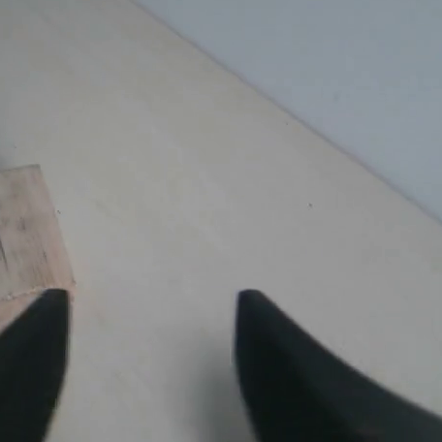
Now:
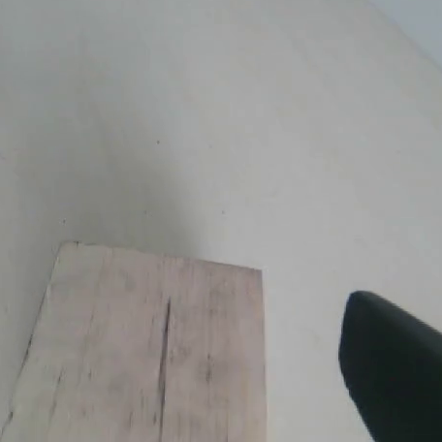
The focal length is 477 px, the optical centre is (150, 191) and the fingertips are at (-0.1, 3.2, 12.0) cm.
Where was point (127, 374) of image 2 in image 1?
out of view
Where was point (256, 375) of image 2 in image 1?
[50, 216]
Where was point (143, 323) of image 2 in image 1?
out of view
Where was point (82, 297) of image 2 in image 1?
out of view
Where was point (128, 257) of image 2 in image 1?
out of view
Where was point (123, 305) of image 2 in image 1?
out of view
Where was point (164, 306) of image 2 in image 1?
out of view
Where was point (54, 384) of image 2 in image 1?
out of view
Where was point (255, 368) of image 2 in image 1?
[49, 213]
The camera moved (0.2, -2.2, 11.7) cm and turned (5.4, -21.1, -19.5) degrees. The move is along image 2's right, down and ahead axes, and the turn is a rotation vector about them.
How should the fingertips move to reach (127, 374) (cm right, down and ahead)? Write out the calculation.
Same point in image 1: out of view, so can't triangulate
Depth ≈ 15.3 cm
Right of the camera = (x − centre x) × depth / focal length = (127 − 150) × 15.3 / 477 = -0.7 cm
Down from the camera = (y − centre y) × depth / focal length = (374 − 191) × 15.3 / 477 = 5.9 cm
Offset = (right, down, depth) − fingertips = (-0.7, 5.9, 15.3) − (-0.1, 3.2, 12.0) = (-0.6, 2.7, 3.3) cm
Would closing now pinch that exact spot? no
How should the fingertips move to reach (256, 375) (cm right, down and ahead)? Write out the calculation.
Same point in image 1: (50, 216)
Lens distortion: small
Corrected for the turn = (50, 216) rotated by (-5.4, 21.1, 19.5) degrees = (214, 256)
Shift in y = 256 − 375 = -119 px
Pixels from centre = 256 − 191 = 65 px
Depth = (focal length × move down − pixels from centre × move ahead) / shift = (477 × (-2.2) − 65 × 11.7) / (-119) = (-1049.4 − 760.5) / (-119) = -1809.9 / (-119) = 15.2 cm
Right of the camera = (x − centre x) × depth / focal length = (256 − 150) × 15.2 / 477 = 3.4 cm
Down from the camera = (y − centre y) × depth / focal length = (375 − 191) × 15.2 / 477 = 5.9 cm
Offset = (right, down, depth) − fingertips = (3.4, 5.9, 15.2) − (-0.1, 3.2, 12.0) = (3.5, 2.7, 3.2) cm
Would closing now pinch that exact spot? no
